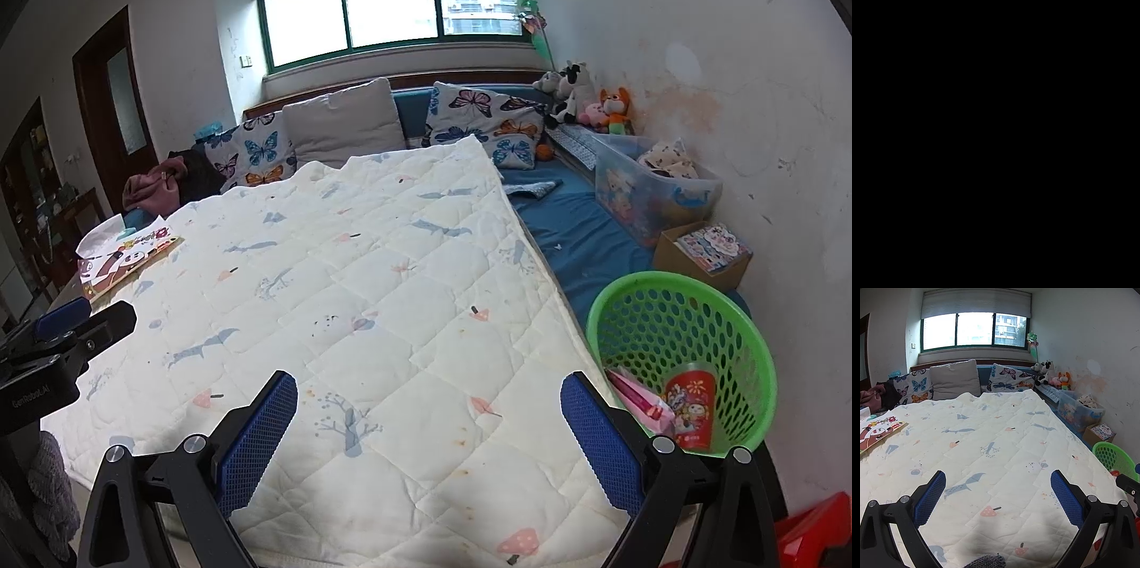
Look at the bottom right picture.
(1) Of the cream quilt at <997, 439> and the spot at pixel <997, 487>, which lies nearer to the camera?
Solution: Going with the spot at pixel <997, 487>.
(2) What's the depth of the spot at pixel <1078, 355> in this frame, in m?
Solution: It's roughly 1.144 meters from the lens.
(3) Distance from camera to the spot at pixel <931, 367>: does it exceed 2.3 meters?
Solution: no
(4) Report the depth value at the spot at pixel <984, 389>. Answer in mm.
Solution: The spot at pixel <984, 389> sits about 1683 millimeters away.
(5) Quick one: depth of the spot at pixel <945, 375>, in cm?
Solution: Its depth is about 142.5 centimeters.
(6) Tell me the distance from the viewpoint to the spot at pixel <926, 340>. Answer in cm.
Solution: The camera is 180.3 centimeters from the spot at pixel <926, 340>.
